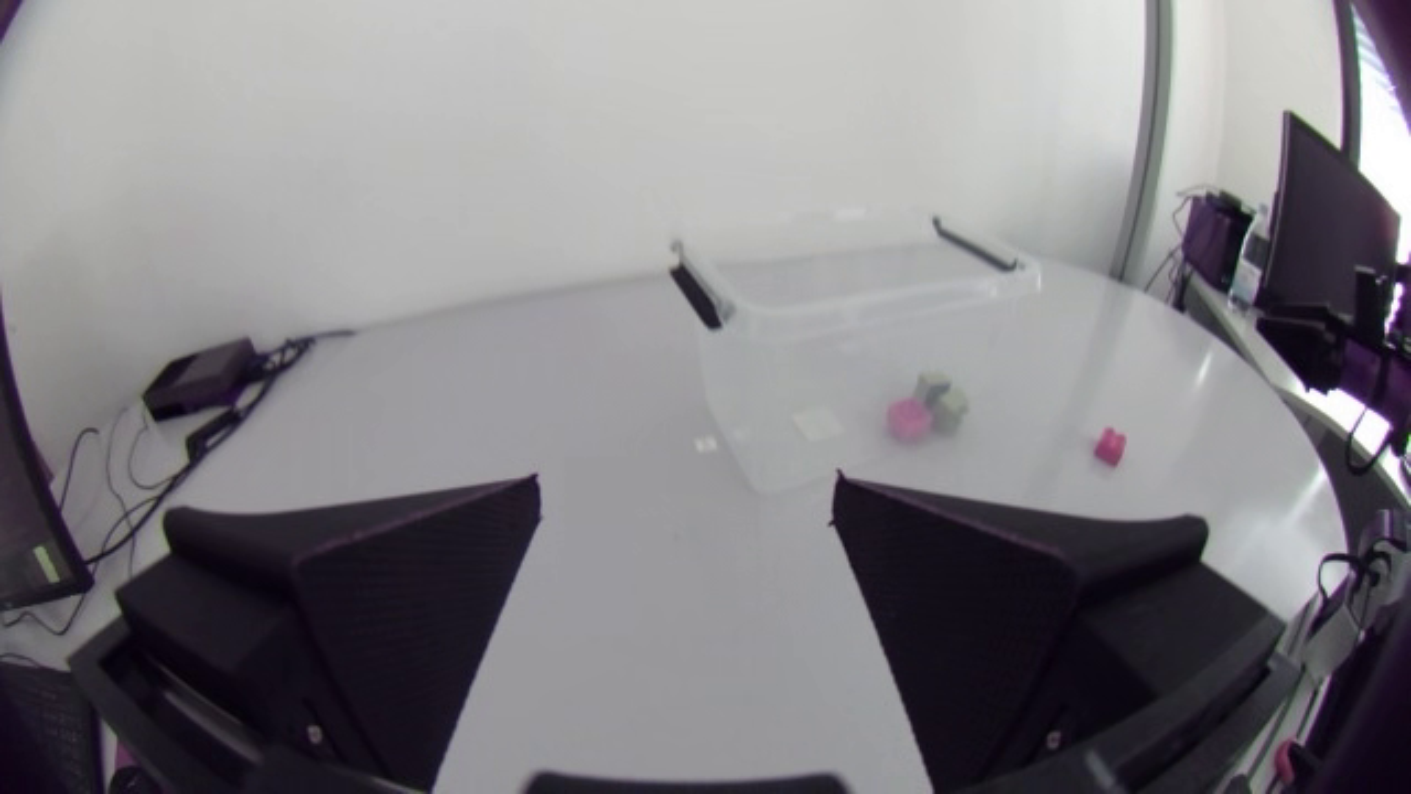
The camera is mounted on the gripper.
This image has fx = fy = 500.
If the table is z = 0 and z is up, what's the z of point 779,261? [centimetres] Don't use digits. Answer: Thirteen centimetres
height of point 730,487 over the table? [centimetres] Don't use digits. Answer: Zero centimetres
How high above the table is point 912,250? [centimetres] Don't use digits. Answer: Thirteen centimetres
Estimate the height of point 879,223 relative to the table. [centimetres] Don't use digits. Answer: Sixteen centimetres
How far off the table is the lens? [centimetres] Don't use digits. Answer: Thirty-one centimetres
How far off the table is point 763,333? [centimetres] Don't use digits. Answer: Seventeen centimetres
